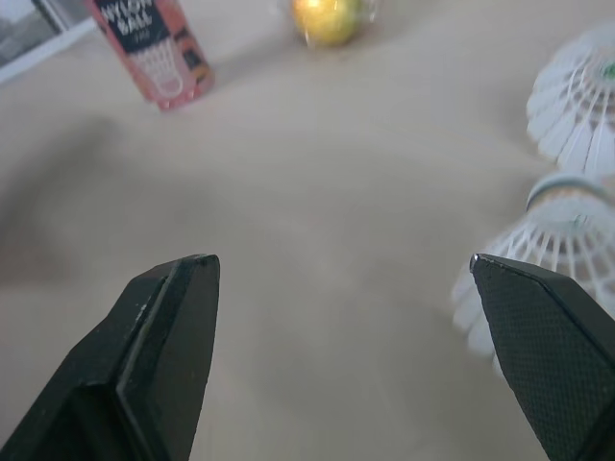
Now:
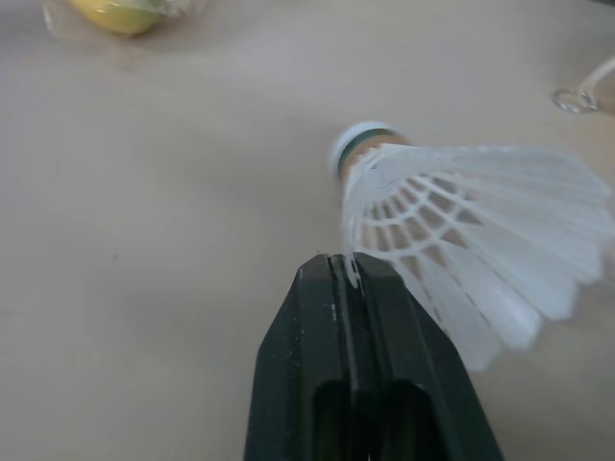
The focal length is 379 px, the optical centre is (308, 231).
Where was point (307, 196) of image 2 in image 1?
[493, 85]
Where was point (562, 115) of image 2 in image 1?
out of view
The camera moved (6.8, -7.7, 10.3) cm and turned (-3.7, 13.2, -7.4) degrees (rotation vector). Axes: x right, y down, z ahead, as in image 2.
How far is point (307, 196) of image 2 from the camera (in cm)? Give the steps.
Match in image 1: (493, 85)
Lens distortion: small
With the camera's turn undone = (493, 85) rotated by (3.7, -13.2, 7.4) degrees = (415, 88)
Parallax in x = 415 - 307 = 108 px
Pixels from centre = 415 - 308 = 107 px
Depth = (focal length * move right - pixels from centre * move ahead) / parallax = (379 * 6.8 - 107 * 10.3) / 108 = (2577.2 - 1102.1) / 108 = 1475.1 / 108 = 13.7 cm
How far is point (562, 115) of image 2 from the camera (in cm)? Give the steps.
Match in image 1: out of view, so can't triangulate
Depth by eye ≈ 15.7 cm
